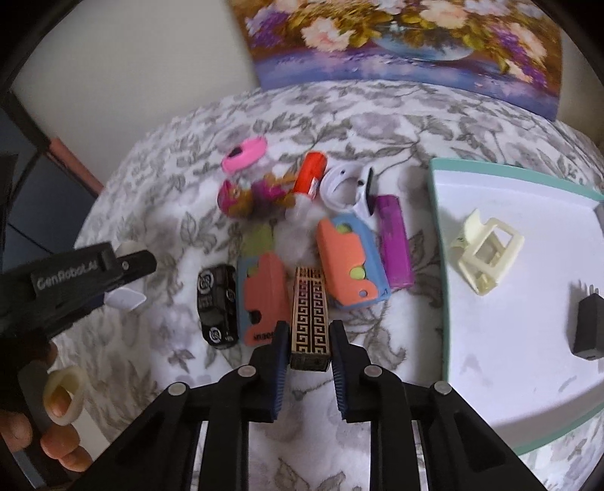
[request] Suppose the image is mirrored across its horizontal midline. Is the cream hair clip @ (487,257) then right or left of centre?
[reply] Right.
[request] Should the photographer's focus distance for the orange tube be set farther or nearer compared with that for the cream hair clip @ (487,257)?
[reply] Farther.
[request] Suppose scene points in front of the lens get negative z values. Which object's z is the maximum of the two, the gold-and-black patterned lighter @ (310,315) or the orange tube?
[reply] The gold-and-black patterned lighter.
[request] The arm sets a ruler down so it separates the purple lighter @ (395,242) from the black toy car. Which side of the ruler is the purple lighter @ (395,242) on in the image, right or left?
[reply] Right.
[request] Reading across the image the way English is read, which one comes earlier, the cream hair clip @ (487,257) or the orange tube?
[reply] The orange tube.
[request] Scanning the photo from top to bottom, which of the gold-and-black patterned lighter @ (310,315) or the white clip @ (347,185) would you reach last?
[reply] The gold-and-black patterned lighter.
